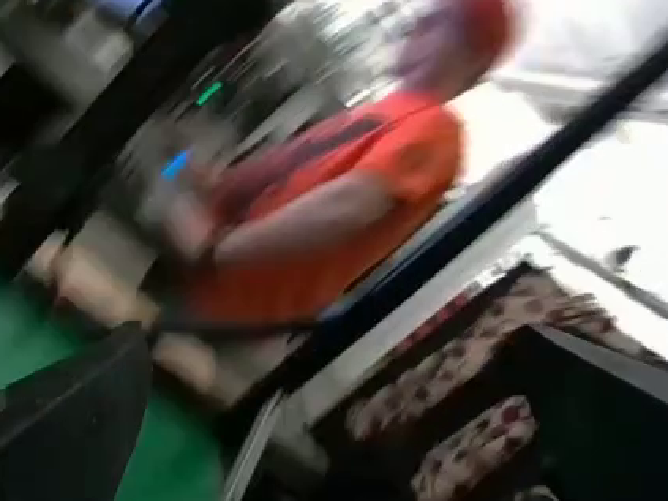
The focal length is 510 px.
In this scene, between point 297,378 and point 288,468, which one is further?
point 288,468

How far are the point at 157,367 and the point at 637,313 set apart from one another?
3505 millimetres

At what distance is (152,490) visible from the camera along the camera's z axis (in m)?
0.51

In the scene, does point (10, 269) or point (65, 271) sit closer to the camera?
point (10, 269)

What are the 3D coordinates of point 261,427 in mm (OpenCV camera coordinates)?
(-95, 230, 656)

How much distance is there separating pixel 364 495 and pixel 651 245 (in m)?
3.18

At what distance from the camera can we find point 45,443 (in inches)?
2.57

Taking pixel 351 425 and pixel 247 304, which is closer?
pixel 247 304

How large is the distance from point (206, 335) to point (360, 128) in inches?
20.80

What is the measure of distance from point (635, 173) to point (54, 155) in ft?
11.22

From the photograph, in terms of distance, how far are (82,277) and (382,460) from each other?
512mm

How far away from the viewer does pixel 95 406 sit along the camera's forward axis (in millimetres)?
78

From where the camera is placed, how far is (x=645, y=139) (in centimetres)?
305.3

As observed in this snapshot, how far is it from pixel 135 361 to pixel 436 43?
95.6 cm

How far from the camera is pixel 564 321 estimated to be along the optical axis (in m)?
2.78

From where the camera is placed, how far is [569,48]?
2695mm

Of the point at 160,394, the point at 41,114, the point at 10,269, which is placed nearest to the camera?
the point at 10,269

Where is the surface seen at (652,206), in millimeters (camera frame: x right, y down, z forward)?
(1879, -260, 3177)

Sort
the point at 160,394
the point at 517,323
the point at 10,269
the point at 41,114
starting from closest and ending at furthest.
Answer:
the point at 10,269 < the point at 160,394 < the point at 41,114 < the point at 517,323

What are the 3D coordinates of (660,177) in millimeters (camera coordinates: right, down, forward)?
(1845, -411, 3048)

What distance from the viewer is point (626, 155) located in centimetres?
320.8

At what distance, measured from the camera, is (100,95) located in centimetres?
48.0

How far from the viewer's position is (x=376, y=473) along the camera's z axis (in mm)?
779
